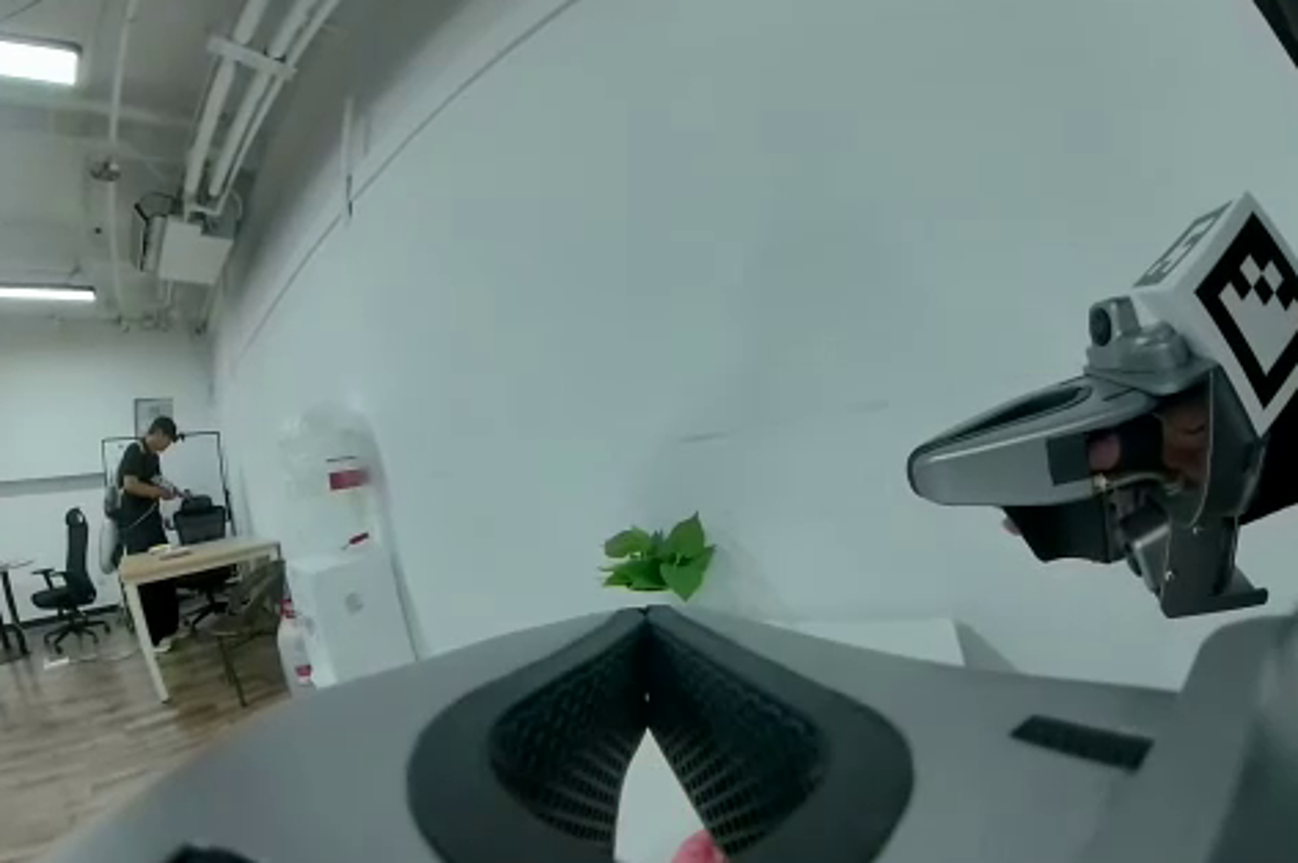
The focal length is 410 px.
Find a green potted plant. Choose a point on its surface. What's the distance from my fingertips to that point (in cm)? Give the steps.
Where the fingertips would meet: pixel (659, 605), depth ≈ 11.0 cm
Green potted plant: pixel (686, 556), depth ≈ 60.2 cm
Forward = object depth - fingertip depth = 60.2 - 11.0 = 49.2 cm
Right of the fingertips ≈ 7.4 cm
Down from the fingertips ≈ 16.0 cm
Distance = √(forward² + right² + down²) = √(49.2² + 7.4² + 16.0²) = 52.3 cm
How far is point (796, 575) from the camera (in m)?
0.595
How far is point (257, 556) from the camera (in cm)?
190.5
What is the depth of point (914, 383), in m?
0.506
